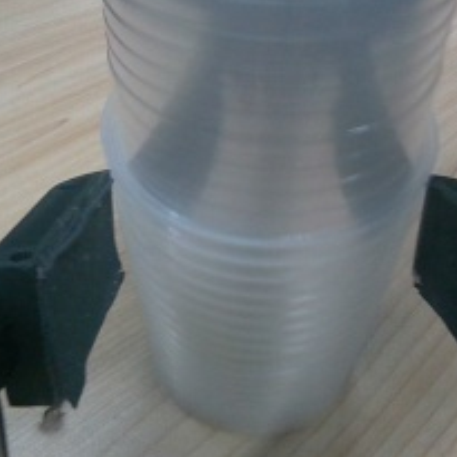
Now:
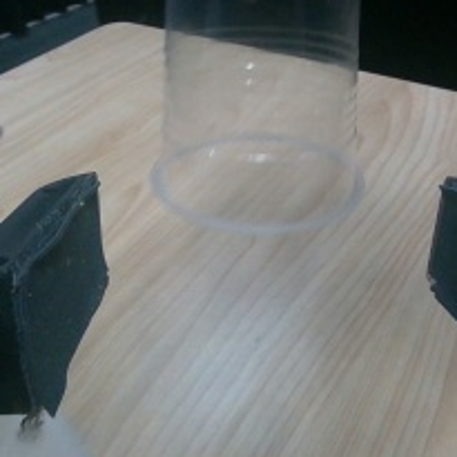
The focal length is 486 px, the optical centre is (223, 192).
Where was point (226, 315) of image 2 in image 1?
out of view
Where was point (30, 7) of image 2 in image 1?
out of view
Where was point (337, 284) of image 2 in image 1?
out of view
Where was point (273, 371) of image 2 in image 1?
out of view
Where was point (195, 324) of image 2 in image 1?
hidden
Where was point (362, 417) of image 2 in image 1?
out of view
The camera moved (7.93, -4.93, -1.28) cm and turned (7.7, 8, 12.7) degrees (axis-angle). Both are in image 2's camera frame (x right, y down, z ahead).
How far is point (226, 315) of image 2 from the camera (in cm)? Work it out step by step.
Match in image 1: out of view, so can't triangulate
Estimated depth ≈ 24.2 cm
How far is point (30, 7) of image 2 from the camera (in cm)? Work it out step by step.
Match in image 1: out of view, so can't triangulate
Estimated depth ≈ 224.3 cm
